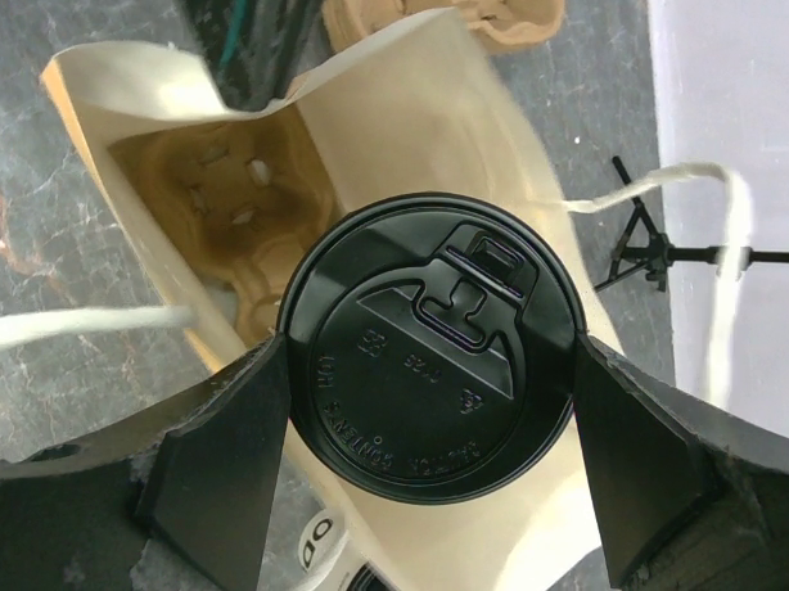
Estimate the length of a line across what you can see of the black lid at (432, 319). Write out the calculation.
True size ≈ 8.3 cm
Endpoints: (403, 500), (452, 195)
Apparent size = √((452 - 403)² + (500 - 195)²) = 309 px
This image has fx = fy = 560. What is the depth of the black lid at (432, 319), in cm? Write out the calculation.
Distance from the camera = focal length × true size / apparent size = 560 × 8.3 / 309 = 15.0 cm
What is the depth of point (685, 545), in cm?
8.1
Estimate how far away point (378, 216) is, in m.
0.147
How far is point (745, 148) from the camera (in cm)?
63.5
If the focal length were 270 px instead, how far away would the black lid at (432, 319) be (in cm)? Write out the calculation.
Distance from the camera = focal length × true size / apparent size = 270 × 8.3 / 309 = 7.3 cm
